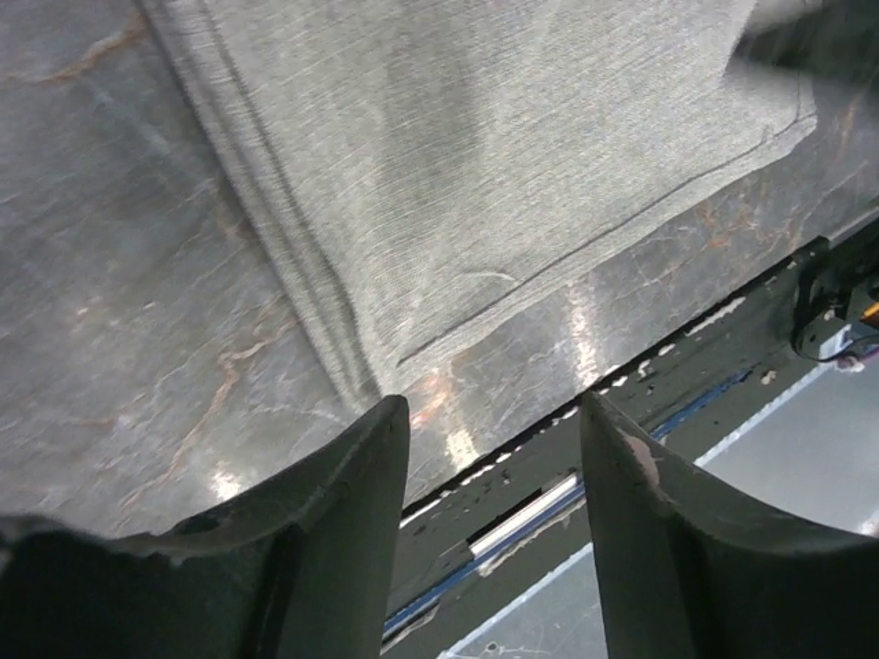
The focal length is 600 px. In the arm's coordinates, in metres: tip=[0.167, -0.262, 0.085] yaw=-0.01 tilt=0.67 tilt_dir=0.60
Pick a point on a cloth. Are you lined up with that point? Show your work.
Cloth: at (463, 143)
Going straight down, the gripper lands at: (369, 290)
Error right in the image ≈ 0.038 m
Error up in the image ≈ 0.046 m
Image right, in the arm's axes = (cos(yaw), sin(yaw)) = (cos(-0.01), sin(-0.01)) = (1.000, -0.010)
Image up, in the arm's axes = (-sin(yaw), cos(yaw)) = (0.010, 1.000)
Move = error right · image right + error up · image up = 0.038 · (1.000, -0.010) + 0.046 · (0.010, 1.000) = (0.038, 0.046) m
Target = tip + move = (0.167, -0.262) + (0.038, 0.046) = (0.205, -0.216) m
Distance to move = √(0.038² + 0.046²) = 0.060 m
Lined up (within 0.02 m)? 0.060 ≥ 0.02, so no
